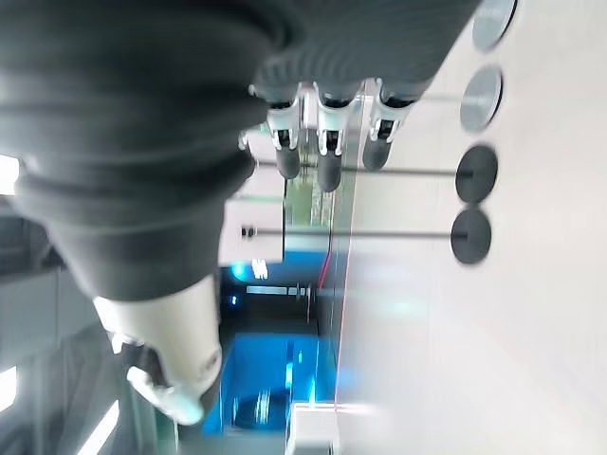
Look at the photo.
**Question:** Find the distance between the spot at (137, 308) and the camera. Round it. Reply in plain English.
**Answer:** The camera is 9 cm from the spot at (137, 308).

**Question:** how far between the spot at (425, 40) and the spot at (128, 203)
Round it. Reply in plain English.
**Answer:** ~8 cm

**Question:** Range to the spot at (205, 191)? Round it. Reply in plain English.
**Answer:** About 7 cm from the camera.

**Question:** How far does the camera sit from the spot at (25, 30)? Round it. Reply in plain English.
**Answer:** About 4 cm.

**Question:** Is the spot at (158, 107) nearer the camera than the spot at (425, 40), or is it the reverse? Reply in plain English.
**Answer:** The spot at (158, 107), by the look of it.

